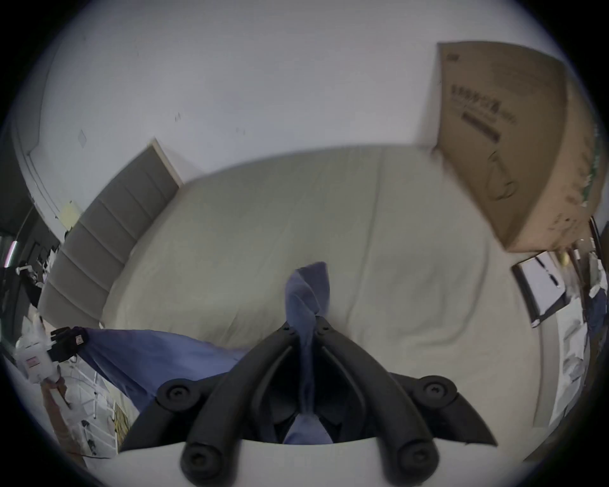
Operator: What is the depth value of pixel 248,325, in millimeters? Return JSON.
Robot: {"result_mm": 323}
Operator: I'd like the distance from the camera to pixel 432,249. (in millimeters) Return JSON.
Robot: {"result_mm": 328}
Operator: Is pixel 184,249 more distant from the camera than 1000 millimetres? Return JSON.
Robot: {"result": false}
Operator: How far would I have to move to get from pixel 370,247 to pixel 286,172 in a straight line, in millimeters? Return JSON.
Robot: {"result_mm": 458}
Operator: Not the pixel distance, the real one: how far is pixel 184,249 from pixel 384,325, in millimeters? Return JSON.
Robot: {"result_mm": 612}
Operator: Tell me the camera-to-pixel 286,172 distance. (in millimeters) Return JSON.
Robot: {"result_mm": 660}
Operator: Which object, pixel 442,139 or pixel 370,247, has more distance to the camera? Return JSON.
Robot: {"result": "pixel 442,139"}
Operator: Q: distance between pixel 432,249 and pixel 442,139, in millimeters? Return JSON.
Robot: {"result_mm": 602}
